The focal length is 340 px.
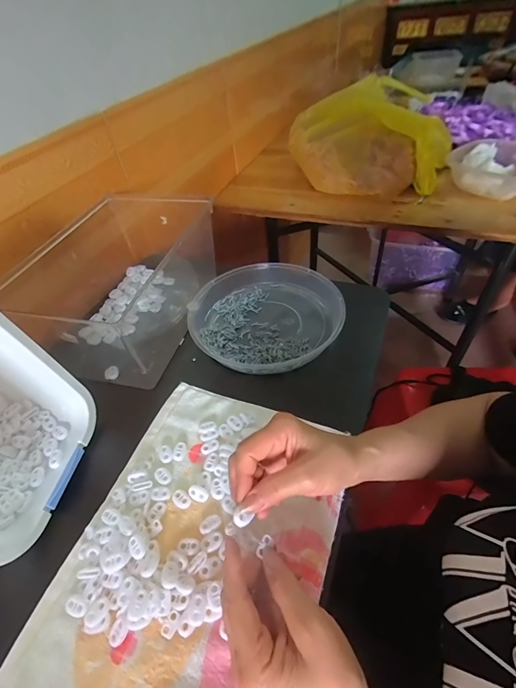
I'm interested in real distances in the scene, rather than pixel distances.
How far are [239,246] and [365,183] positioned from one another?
1.862 ft

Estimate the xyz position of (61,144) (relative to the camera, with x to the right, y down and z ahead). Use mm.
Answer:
(-288, -292, 495)

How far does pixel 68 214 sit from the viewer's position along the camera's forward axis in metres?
0.54

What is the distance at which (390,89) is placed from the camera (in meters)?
1.02

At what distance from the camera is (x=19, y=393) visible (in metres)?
0.42

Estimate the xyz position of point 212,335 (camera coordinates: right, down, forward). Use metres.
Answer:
(-0.071, -0.013, 0.527)

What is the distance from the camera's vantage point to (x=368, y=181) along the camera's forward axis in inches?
33.43

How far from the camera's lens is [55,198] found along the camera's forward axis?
0.51 meters

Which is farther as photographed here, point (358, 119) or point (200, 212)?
point (358, 119)

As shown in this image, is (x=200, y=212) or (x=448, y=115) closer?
(x=200, y=212)

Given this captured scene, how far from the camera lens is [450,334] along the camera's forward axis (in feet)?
5.13

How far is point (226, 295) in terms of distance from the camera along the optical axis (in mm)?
605

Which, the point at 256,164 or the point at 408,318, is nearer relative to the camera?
the point at 256,164

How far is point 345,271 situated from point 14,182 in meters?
1.33

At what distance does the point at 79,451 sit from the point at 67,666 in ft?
0.65

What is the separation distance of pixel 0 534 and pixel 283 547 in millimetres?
285

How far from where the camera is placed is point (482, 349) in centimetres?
167.1

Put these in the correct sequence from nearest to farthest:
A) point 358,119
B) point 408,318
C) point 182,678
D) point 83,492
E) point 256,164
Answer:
1. point 182,678
2. point 83,492
3. point 358,119
4. point 256,164
5. point 408,318

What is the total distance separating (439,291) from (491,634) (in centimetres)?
174.8

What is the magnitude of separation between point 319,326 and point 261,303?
0.11 meters

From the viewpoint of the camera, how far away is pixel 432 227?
29.78 inches

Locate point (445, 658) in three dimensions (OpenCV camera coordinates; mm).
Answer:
(140, 234, 253)

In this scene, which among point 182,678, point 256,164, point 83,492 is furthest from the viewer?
point 256,164
